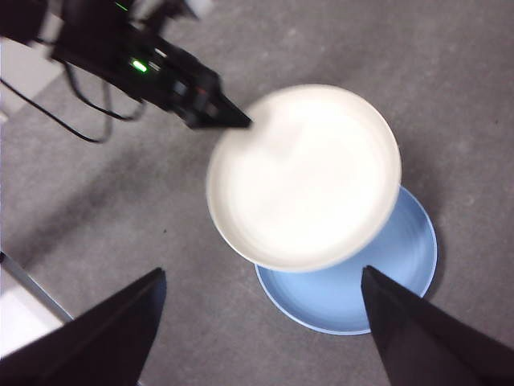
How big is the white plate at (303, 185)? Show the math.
Physical size ≈ 19.1 cm
Edges: (237, 251), (373, 107)
Size in the image = sqrt((373 - 237)^2 + (251 - 107)^2) = 198 px
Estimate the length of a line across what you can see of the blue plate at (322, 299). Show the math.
Physical size ≈ 18.3 cm
Edges: (285, 313), (434, 233)
Size in the image = sqrt((434 - 285)^2 + (313 - 233)^2) = 169 px
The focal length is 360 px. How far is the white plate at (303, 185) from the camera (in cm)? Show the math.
Distance from the camera = focal length * physical size / size in the image = 360 * 19.1 / 198 = 34.7 cm
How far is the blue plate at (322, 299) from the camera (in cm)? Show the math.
Distance from the camera = focal length * physical size / size in the image = 360 * 18.3 / 169 = 39.0 cm
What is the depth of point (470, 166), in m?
0.448
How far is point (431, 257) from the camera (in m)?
0.384
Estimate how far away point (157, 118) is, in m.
0.626
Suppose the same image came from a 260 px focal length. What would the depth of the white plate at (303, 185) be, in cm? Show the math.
Distance from the camera = focal length * physical size / size in the image = 260 * 19.1 / 198 = 25.1 cm
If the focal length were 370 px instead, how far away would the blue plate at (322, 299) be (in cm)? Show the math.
Distance from the camera = focal length * physical size / size in the image = 370 * 18.3 / 169 = 40.1 cm
